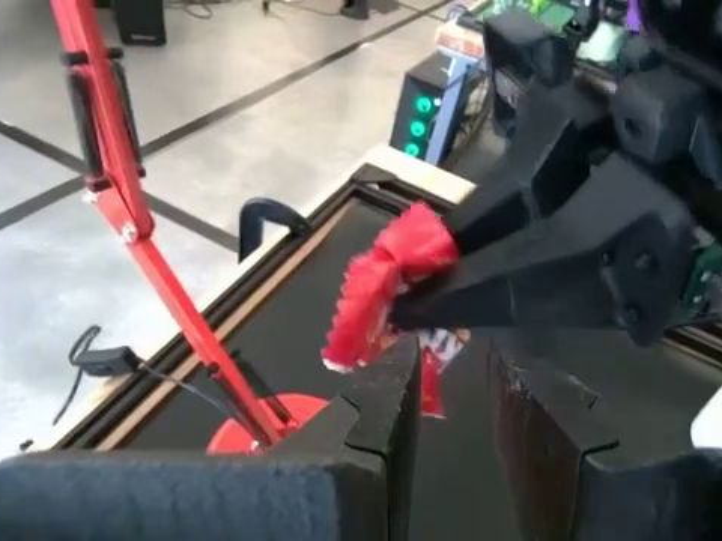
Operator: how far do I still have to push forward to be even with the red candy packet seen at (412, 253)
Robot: 38 mm
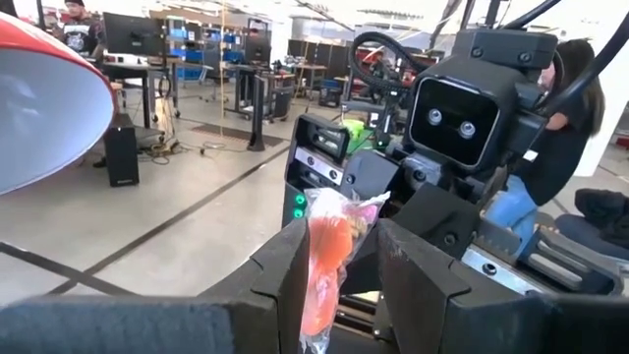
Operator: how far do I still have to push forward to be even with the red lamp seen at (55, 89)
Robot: 72 mm
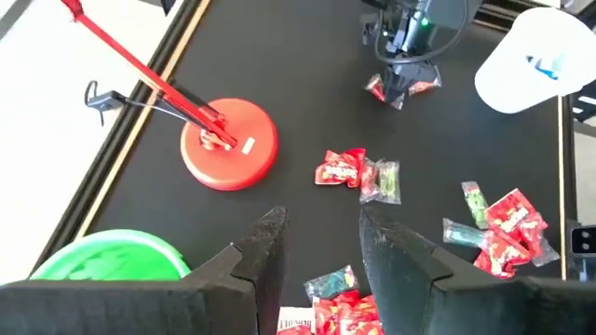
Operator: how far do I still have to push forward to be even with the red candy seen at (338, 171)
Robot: 343 mm
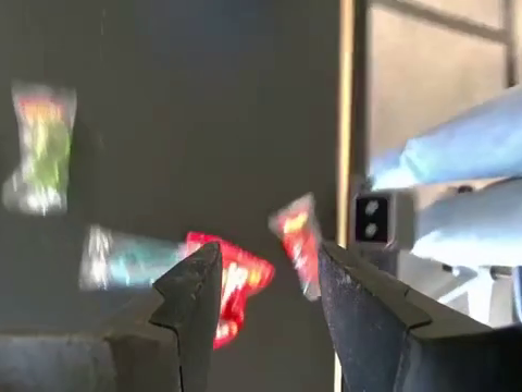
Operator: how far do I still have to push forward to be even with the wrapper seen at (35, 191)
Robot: 119 mm
